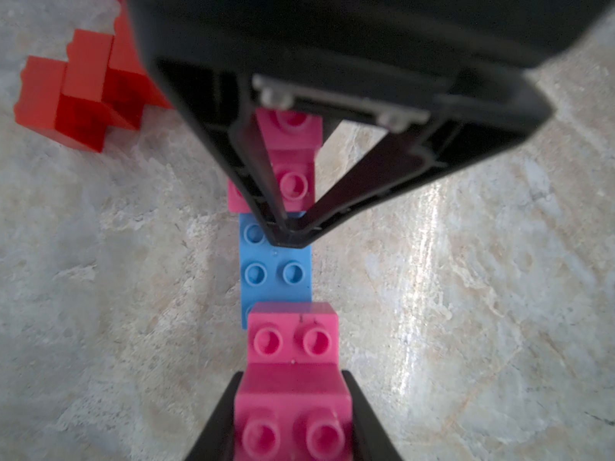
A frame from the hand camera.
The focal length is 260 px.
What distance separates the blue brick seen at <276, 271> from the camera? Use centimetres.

11.0 cm

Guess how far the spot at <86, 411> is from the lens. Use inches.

5.5 in

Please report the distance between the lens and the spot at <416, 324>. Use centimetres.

15.5 cm

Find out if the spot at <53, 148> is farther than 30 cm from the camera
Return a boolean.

false

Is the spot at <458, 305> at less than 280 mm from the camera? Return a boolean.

true

